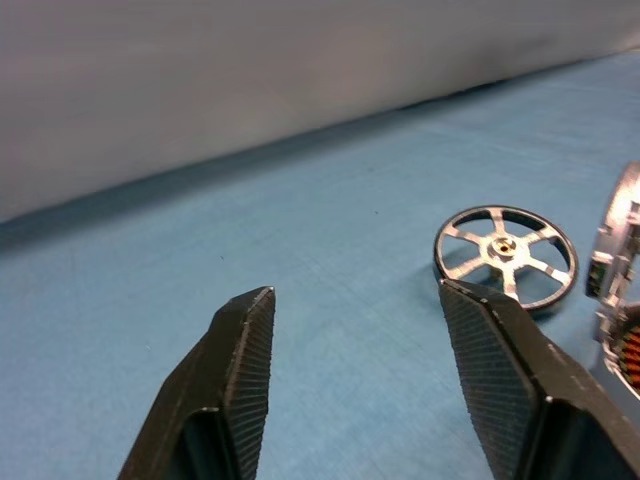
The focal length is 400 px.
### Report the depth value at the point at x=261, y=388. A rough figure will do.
0.08 meters

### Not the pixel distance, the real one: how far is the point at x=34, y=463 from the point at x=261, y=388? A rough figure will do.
0.19 meters

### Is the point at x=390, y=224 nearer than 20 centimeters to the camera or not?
no

